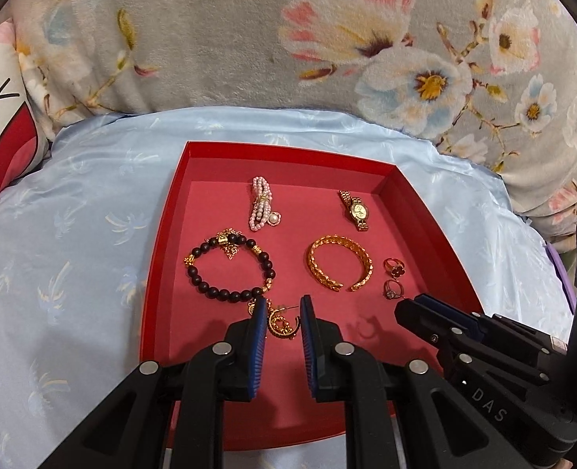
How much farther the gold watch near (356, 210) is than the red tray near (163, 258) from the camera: 4.3 inches.
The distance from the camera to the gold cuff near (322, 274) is 7.6 inches.
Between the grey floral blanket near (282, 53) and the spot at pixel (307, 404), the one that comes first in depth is the spot at pixel (307, 404).
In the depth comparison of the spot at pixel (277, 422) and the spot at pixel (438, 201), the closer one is the spot at pixel (277, 422).
